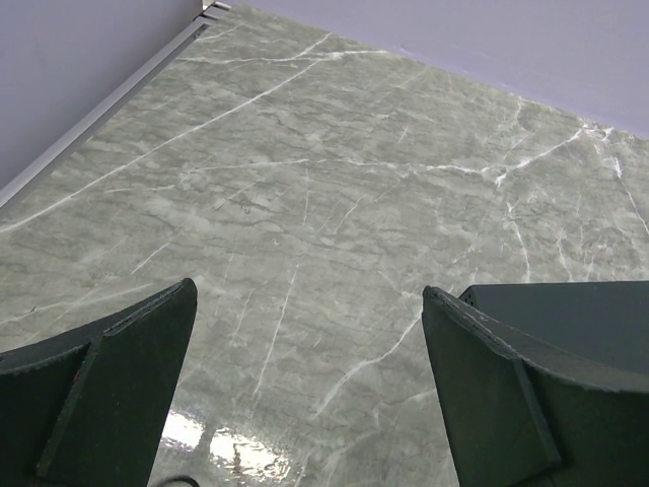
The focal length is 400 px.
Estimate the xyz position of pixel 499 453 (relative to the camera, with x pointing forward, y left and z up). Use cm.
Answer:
(8.4, -3.8, -4.4)

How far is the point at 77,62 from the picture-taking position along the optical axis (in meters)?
0.327

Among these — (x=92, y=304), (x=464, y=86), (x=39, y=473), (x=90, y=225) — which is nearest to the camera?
(x=39, y=473)

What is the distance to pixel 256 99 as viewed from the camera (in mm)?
359

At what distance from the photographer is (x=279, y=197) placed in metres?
0.298

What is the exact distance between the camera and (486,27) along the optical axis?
1.337 ft

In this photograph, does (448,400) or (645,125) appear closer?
(448,400)

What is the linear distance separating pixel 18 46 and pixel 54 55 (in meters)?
0.030

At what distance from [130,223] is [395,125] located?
0.804 feet

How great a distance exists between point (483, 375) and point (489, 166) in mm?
307

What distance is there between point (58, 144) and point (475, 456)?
1.167 ft

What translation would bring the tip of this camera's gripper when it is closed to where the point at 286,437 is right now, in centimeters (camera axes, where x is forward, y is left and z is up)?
(5.6, 1.3, -8.2)

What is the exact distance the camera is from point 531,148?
0.387m

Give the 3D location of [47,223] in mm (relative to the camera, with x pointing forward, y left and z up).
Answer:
(253, 178, 14)

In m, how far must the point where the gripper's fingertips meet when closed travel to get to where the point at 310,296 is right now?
0.107

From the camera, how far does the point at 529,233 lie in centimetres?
32.0

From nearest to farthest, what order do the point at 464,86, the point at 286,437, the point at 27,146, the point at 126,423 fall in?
the point at 126,423
the point at 286,437
the point at 27,146
the point at 464,86

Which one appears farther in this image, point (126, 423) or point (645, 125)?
point (645, 125)

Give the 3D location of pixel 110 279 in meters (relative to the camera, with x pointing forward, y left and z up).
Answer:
(0.239, 0.129, -0.020)

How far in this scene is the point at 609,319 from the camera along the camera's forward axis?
0.251 meters

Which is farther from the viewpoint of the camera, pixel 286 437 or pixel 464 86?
pixel 464 86

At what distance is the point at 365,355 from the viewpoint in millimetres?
238

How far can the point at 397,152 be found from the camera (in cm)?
34.9

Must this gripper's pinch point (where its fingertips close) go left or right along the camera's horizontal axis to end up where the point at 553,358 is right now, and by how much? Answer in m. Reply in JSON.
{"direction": "right", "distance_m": 0.054}

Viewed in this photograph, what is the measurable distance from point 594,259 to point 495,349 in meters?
0.291

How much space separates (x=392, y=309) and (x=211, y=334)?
0.114m

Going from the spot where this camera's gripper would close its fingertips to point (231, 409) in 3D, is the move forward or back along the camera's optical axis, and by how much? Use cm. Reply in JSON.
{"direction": "forward", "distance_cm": 5.9}
